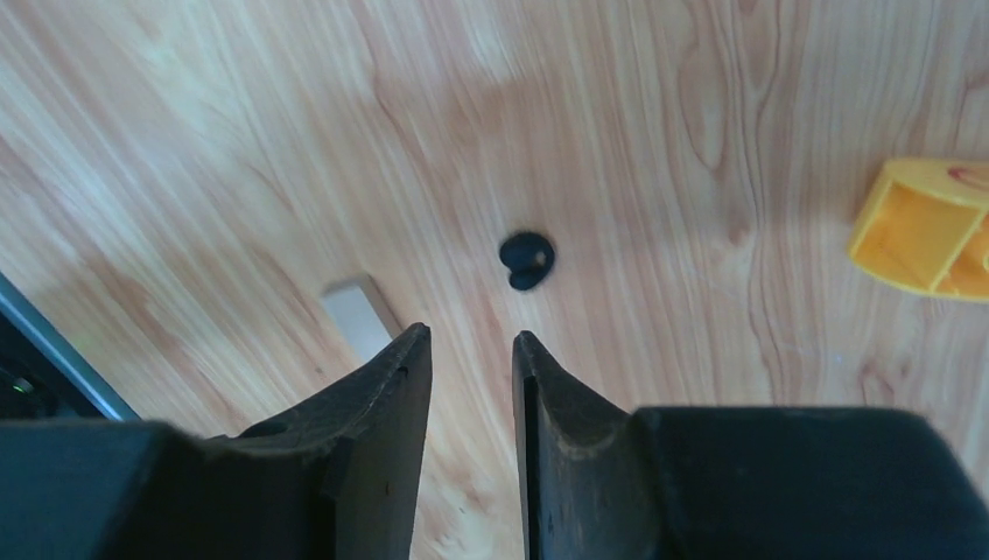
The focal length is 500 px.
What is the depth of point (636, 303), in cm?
22.3
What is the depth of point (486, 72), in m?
0.18
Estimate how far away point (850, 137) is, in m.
0.17
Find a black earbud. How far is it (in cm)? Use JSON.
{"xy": [526, 253], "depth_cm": 20.6}
